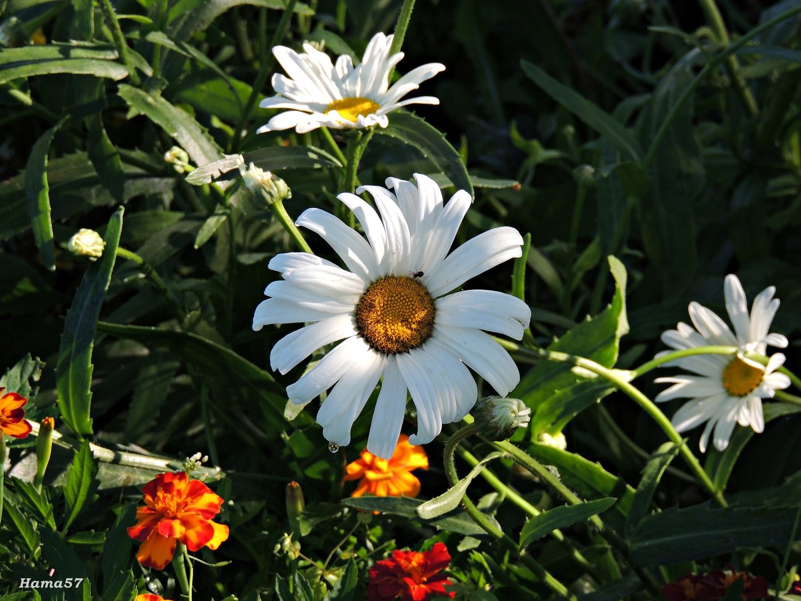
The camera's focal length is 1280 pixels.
The orange marigold flower at pixel 176,518 sits 41.9 centimetres from the camera.
The orange pollen disc at pixel 396,314 sits 40.6 centimetres from the camera.
The long green leaf at pixel 84,335 sits 46.3 centimetres from the camera.
The white petal at pixel 387,413 sits 39.2 centimetres from the camera.
The spot at 360,282 sits 40.6 centimetres from the camera.
The daisy with spread petals at pixel 395,314 sits 40.6 centimetres from the camera.
